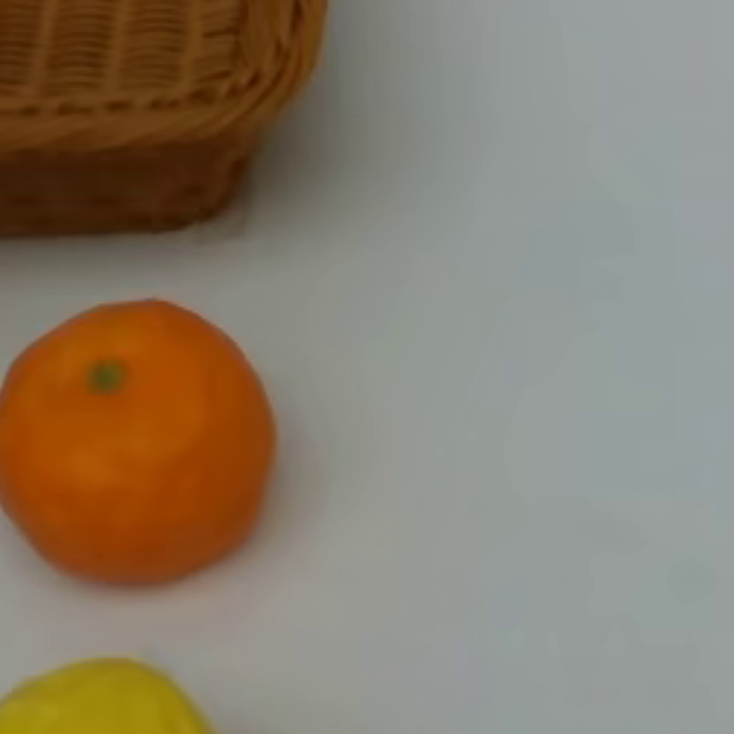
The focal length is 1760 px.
[INFO] the orange-coloured fruit at (127, 451) grip opening (cm): 6.9
